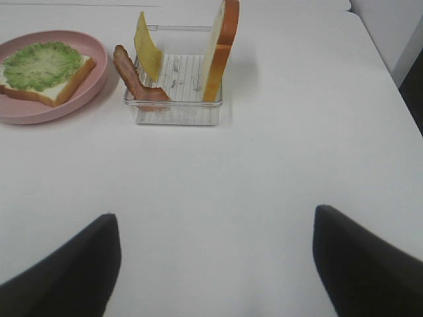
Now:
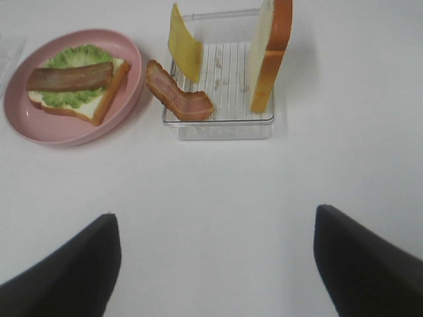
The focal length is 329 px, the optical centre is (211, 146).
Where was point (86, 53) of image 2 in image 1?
[55, 48]
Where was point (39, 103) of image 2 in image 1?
[4, 86]
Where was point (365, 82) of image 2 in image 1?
[295, 89]
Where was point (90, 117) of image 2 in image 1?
[53, 99]
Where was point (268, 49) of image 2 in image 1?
[218, 43]
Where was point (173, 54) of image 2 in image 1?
[137, 51]
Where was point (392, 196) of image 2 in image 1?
[314, 169]
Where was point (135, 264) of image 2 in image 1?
[87, 223]
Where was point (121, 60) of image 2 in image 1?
[87, 57]
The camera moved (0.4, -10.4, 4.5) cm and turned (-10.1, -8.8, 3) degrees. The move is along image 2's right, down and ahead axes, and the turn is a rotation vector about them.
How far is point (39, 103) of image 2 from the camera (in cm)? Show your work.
Match in image 1: (4, 86)
Lens distortion: small
Without the rotation = (4, 86) rotated by (10.1, 8.8, -3) degrees = (58, 40)
Shift in y = 40 - 103 = -63 px
Pixels from centre = 40 - 146 = -106 px
Depth = (focal length · move down - pixels from centre · move ahead) / shift = (329 · (-10.4) - (-106) · 4.5) / (-63) = (-3421.6 - (-477)) / (-63) = -2944.6 / (-63) = 46.7 cm
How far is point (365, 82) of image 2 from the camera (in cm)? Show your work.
Match in image 1: (295, 89)
Lens distortion: small
Without the rotation = (295, 89) rotated by (10.1, 8.8, -3) degrees = (352, 15)
Shift in y = 15 - 82 = -67 px
Pixels from centre = 15 - 146 = -131 px
Depth = (focal length · move down - pixels from centre · move ahead) / shift = (329 · (-10.4) - (-131) · 4.5) / (-67) = (-3421.6 - (-589.5)) / (-67) = -2832.1 / (-67) = 42.3 cm
